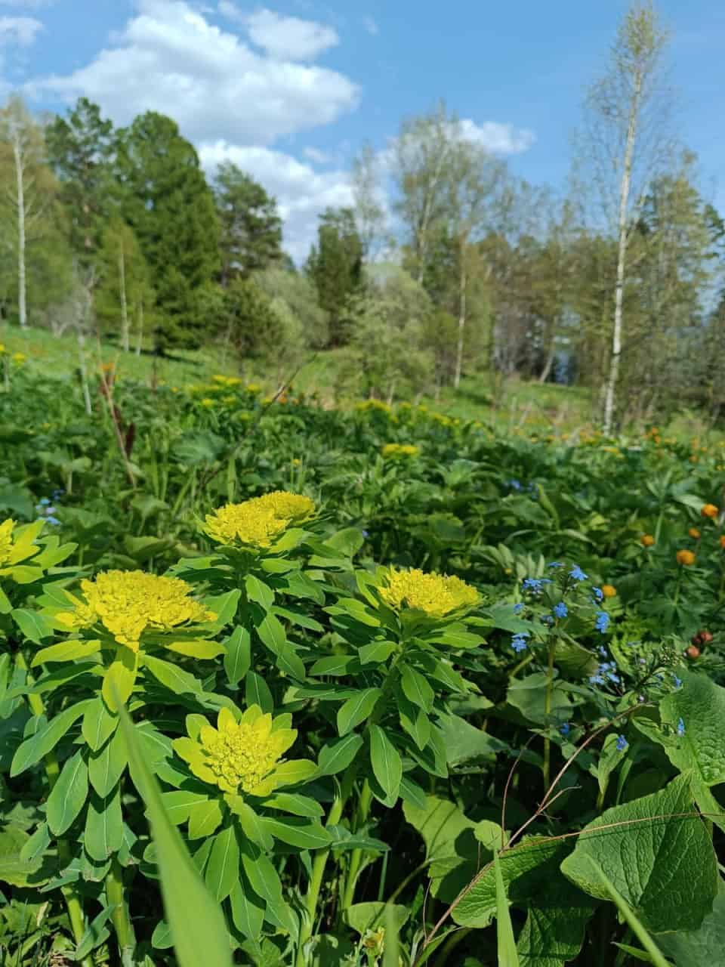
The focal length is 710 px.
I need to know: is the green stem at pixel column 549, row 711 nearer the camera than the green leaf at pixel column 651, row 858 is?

No.

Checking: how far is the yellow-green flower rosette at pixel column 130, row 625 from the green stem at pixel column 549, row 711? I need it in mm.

Roughly 333 mm in a straight line.

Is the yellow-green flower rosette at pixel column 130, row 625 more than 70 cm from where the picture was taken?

No.

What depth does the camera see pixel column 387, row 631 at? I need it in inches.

17.6 in, roughly.

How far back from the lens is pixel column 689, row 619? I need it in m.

Pixel column 689, row 619 sits about 0.728 m away.

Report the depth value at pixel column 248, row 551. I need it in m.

Approximately 0.451 m.

